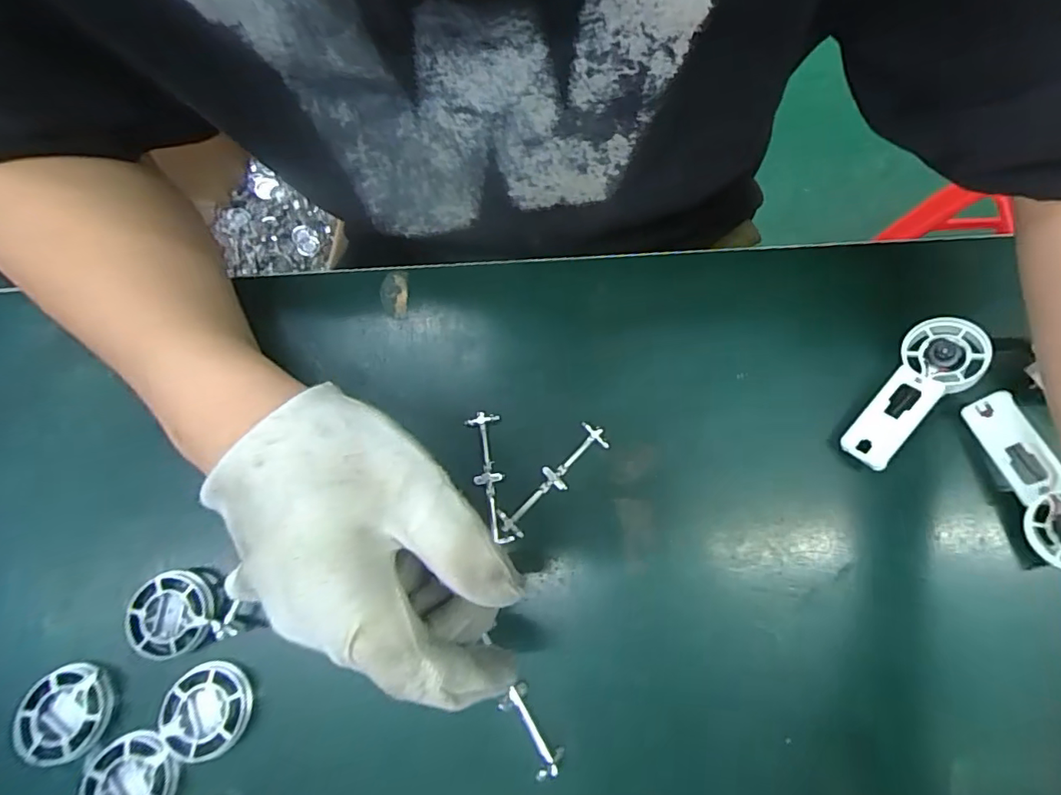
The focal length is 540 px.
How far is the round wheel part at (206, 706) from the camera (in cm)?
25.4
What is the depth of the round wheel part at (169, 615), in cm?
26.4
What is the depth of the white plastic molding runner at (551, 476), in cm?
29.1
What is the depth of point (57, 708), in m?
0.249
